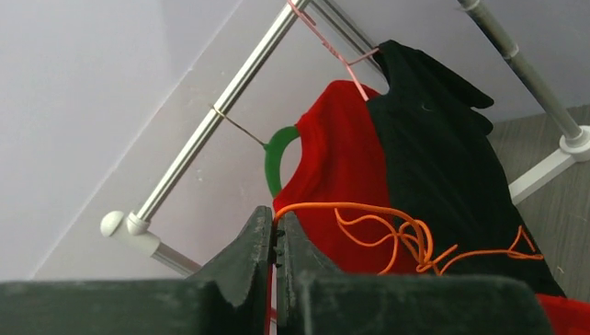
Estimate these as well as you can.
Input: Which of the two, the spot at x=524, y=192 or the spot at x=428, y=98, is further from the camera?
Output: The spot at x=524, y=192 is deeper.
Input: Am I right that the spot at x=391, y=140 is closer to the camera than the spot at x=25, y=169, or not?
Output: yes
Input: Compute the depth of the spot at x=412, y=214 in camera coordinates. I need it in metres.
Output: Maybe 0.369 metres.
Input: Distance between the spot at x=412, y=214 and the spot at x=198, y=211 please
I need it in metres.
Output: Roughly 0.406 metres.
